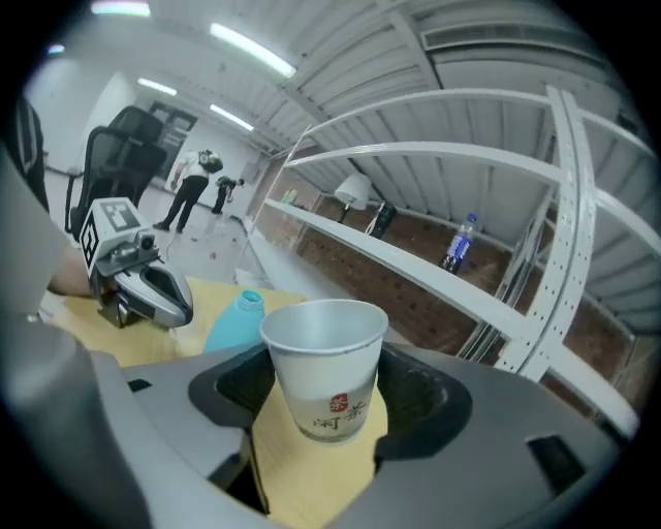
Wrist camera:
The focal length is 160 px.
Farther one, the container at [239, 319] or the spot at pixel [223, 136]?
the spot at pixel [223, 136]

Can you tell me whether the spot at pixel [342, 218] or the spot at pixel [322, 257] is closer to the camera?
the spot at pixel [342, 218]

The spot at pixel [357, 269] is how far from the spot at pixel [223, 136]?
589.9 centimetres

